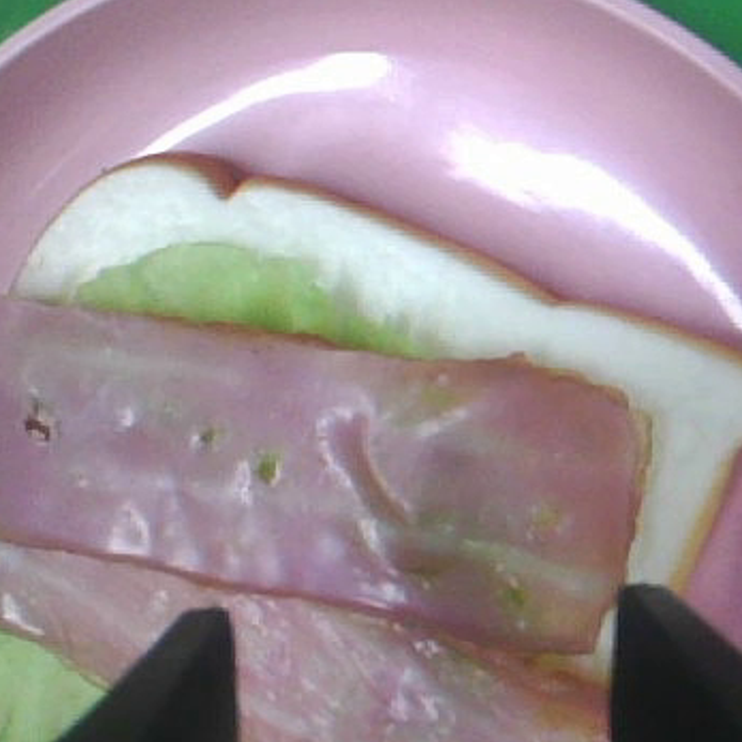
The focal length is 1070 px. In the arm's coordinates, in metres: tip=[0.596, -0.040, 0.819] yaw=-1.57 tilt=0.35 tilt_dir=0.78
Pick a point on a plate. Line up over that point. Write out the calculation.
Plate: at (469, 88)
Where the gripper would land: (476, 556)
Error right in the picture ~ -0.007 m
Error up in the picture ~ 0.077 m
Picture right, in the arm's axes = (cos(yaw), sin(yaw)) = (cos(-1.57), sin(-1.57)) = (0.001, -1.000)
Picture up, in the arm's axes = (-sin(yaw), cos(yaw)) = (1.000, 0.001)
Move = error right * picture right + error up * picture up = -0.007 * (0.001, -1.000) + 0.077 * (1.000, 0.001) = (0.077, 0.007) m
Target = tip + move = (0.596, -0.040) + (0.077, 0.007) = (0.673, -0.033) m
Length of the move = sqrt(0.077**2 + 0.007**2) = 0.077 m
Lined up before the move (within 0.02 m)? 0.077 >= 0.02, so no
